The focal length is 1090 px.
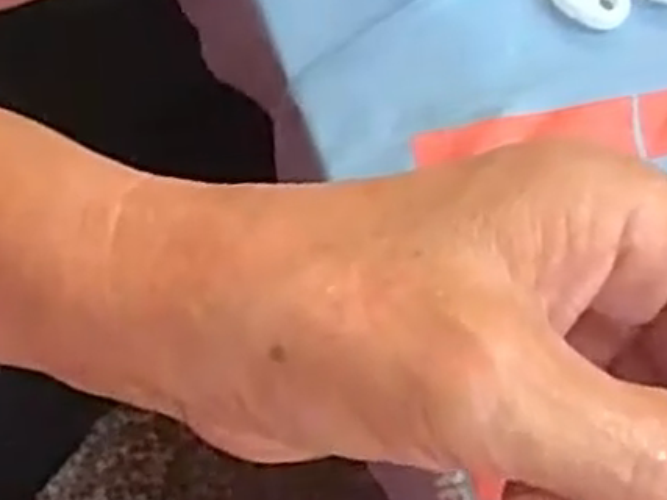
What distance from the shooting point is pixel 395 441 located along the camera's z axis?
175 millimetres

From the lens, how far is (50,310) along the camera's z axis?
20.0 cm

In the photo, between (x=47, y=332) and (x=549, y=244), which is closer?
(x=549, y=244)

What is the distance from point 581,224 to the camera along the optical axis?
18.6 centimetres

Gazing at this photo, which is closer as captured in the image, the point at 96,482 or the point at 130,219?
the point at 130,219

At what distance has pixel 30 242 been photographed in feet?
0.66

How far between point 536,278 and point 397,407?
0.111ft

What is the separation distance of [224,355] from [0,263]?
48 millimetres

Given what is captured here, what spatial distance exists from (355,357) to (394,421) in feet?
0.04

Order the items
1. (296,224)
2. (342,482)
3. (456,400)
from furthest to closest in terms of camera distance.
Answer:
1. (342,482)
2. (296,224)
3. (456,400)

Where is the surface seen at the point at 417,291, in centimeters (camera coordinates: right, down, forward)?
(1.3, 0.7, 17.4)

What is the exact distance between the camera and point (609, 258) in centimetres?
18.8

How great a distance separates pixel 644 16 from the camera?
0.30 meters

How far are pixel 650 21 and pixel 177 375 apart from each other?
0.18 meters

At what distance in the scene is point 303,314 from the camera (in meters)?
0.18

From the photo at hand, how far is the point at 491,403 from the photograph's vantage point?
166mm

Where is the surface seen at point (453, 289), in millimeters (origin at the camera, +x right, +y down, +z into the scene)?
(19, 6, 174)

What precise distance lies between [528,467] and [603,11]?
0.17 meters

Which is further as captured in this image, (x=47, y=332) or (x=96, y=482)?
(x=96, y=482)

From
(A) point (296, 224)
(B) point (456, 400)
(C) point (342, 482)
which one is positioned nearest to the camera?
(B) point (456, 400)

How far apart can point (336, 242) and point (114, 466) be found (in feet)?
2.11

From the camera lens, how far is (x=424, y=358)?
16.9cm

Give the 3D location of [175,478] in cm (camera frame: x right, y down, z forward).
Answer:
(-11.3, 16.4, 79.1)
